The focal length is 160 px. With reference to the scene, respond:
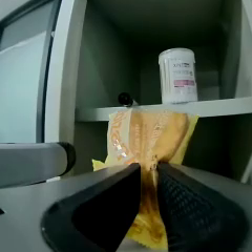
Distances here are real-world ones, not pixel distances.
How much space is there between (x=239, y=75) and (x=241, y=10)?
121mm

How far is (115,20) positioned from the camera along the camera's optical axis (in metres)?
0.34

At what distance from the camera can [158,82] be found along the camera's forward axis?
1.778ft

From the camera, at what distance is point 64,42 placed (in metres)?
0.21

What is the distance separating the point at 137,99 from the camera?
0.54 meters

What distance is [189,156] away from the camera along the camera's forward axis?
52.3 centimetres

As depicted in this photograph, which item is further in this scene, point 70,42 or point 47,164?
point 70,42

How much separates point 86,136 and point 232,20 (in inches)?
14.19

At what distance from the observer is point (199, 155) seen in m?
0.51

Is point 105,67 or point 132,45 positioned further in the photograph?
point 132,45

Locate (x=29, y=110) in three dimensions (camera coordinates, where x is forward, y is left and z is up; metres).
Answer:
(1.401, 0.900, 0.102)

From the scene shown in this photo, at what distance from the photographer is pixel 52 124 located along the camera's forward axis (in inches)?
8.49

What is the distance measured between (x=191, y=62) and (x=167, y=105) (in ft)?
0.23

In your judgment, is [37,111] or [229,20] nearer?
[229,20]

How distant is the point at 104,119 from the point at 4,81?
6.729ft

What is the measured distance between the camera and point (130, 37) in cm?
43.5

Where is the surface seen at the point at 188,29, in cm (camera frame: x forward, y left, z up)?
(36.5, -17.4, 26.9)
